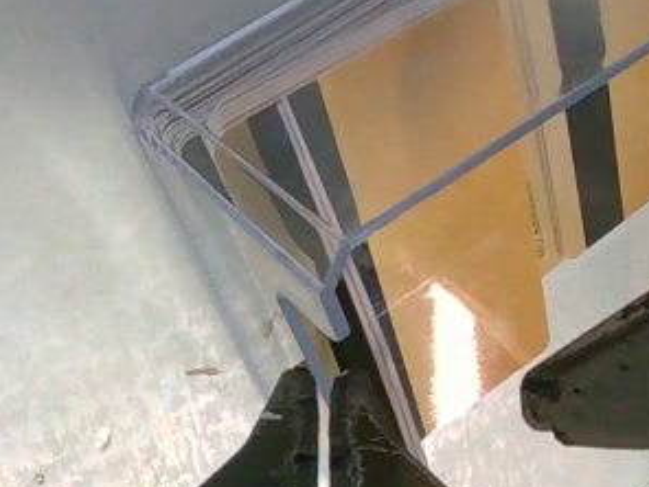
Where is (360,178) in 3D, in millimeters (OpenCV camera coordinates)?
(6, -10, 153)

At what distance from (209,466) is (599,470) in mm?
146

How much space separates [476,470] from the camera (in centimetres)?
25.4

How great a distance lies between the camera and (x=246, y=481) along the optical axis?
97mm

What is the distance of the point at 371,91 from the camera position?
0.491 ft

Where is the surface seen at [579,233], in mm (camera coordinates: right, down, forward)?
(59, -2, 218)

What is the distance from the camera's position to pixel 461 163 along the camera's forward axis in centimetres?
15.8

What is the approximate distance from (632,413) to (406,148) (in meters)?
0.055

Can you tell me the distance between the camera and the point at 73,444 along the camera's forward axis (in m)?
0.176

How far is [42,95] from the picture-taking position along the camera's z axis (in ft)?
0.476

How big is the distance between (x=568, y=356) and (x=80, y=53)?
0.087m

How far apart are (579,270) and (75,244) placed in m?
0.134

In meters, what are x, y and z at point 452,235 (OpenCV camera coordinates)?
(0.023, -0.001, 0.169)

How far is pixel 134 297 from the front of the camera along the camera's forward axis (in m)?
0.170

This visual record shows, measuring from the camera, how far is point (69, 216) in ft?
0.512

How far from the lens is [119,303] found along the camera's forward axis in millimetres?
169
